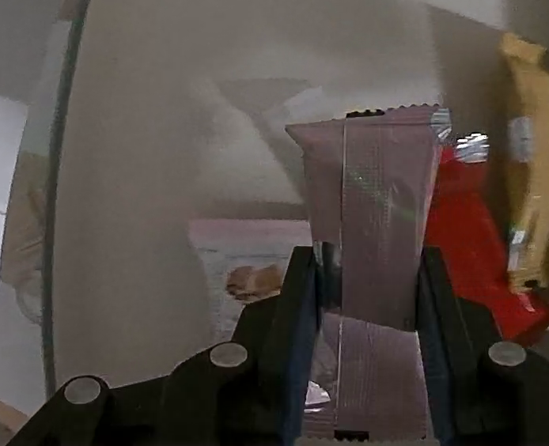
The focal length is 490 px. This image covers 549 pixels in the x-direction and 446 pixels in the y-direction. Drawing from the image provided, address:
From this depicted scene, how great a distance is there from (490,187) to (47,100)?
18.9 cm

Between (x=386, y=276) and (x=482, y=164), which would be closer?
(x=386, y=276)

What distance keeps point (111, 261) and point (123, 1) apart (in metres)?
0.107

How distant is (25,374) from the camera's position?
204mm

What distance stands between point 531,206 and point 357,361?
8.9cm

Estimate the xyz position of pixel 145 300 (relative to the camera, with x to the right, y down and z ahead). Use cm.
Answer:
(-5.3, 3.2, 19.2)

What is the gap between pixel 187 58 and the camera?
18.5 centimetres

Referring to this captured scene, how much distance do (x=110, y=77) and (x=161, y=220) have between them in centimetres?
6.2

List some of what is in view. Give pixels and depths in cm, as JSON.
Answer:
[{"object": "pink snack packet", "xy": [374, 202], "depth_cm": 10.9}, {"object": "yellow bar", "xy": [532, 160], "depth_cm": 15.3}, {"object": "red packet", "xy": [476, 247], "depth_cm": 15.9}]

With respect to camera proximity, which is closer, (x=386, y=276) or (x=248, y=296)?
(x=386, y=276)

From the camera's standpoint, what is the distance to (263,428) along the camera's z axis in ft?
0.241

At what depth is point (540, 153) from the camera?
15.4 centimetres

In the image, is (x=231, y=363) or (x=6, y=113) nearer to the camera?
(x=231, y=363)

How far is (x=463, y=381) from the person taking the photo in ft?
0.250

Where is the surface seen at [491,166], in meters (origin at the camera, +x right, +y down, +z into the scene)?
(0.082, -0.020, 0.171)

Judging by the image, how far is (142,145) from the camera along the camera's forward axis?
189 mm

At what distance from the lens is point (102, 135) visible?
0.622 feet

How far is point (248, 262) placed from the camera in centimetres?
17.1
